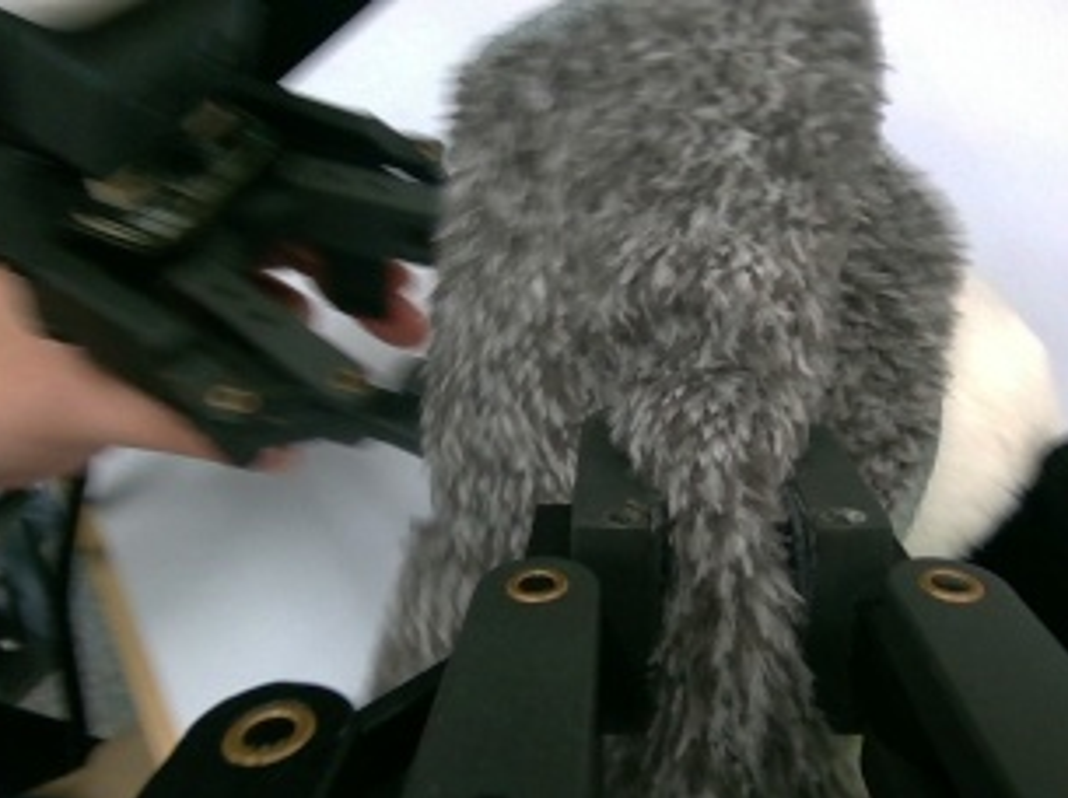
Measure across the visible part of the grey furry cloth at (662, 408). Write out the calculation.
True span: about 7.5 cm
Edges: (430, 379), (937, 443)
Apparent span = sqrt((937 - 430)^2 + (443 - 379)^2) = 511 px
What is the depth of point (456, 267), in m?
0.120
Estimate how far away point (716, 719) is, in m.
0.076
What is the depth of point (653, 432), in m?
0.088
